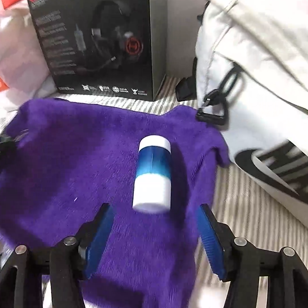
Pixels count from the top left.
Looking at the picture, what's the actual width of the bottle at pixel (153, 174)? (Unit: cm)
around 3.5cm

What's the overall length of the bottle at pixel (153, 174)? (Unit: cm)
around 8.2cm

